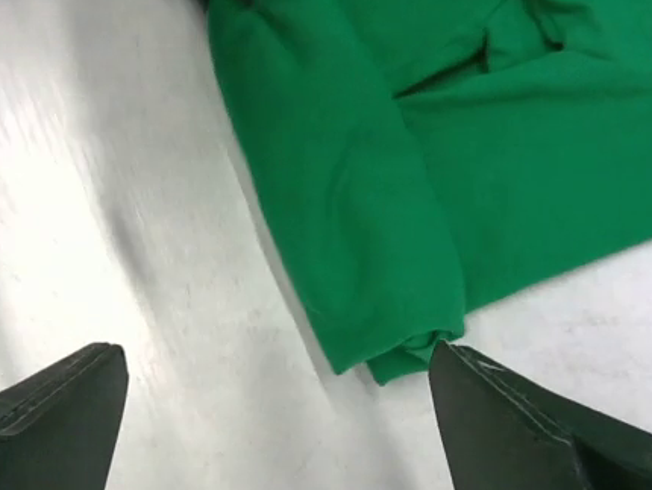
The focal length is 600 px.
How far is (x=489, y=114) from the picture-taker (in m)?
0.264

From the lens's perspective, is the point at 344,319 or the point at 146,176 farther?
the point at 146,176

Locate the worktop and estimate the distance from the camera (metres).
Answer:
(25, 187), 0.256 metres

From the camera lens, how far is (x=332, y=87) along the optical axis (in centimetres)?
23.7

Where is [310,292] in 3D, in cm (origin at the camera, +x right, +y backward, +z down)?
(-0.6, -23.1, 1.8)

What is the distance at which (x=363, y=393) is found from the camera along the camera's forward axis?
250 millimetres

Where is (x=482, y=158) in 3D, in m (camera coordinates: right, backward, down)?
(0.066, -0.262, -0.036)

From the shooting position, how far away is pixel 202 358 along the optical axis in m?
0.249

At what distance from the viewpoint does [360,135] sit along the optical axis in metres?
0.234

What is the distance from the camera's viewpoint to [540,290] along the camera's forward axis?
259mm

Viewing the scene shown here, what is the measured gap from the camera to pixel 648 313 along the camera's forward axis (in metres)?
0.259

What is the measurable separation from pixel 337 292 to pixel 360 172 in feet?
0.153

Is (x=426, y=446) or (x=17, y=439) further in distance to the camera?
(x=426, y=446)

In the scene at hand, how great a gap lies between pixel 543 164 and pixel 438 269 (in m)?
0.075

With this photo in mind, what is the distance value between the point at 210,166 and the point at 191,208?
2.0 centimetres

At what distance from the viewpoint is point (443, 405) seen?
0.146 metres

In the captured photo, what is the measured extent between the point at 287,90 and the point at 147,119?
69 millimetres

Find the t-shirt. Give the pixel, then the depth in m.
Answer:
(525,111), 0.264 m

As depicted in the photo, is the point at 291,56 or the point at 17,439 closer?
the point at 17,439
